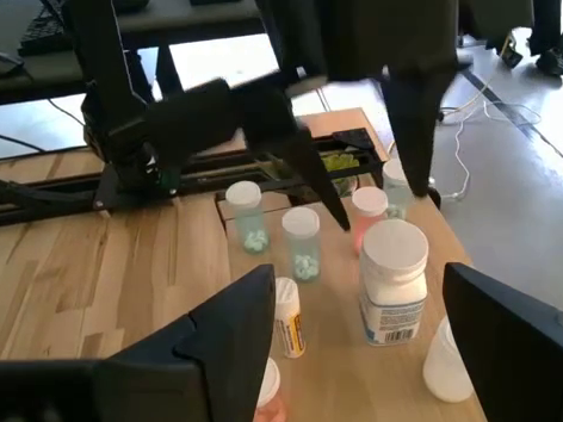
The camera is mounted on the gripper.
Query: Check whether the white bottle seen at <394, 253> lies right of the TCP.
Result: yep
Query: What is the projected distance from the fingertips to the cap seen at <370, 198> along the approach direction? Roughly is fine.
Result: 18cm
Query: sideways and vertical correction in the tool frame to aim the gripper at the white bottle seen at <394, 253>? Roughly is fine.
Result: right: 3cm, down: 4cm
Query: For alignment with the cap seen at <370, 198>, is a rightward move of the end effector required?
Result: yep
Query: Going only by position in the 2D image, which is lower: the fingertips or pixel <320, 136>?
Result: the fingertips
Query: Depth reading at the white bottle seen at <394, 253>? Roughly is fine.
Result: 22cm
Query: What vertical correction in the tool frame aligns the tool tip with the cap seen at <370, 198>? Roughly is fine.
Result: down: 4cm
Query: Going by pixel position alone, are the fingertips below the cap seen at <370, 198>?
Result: yep
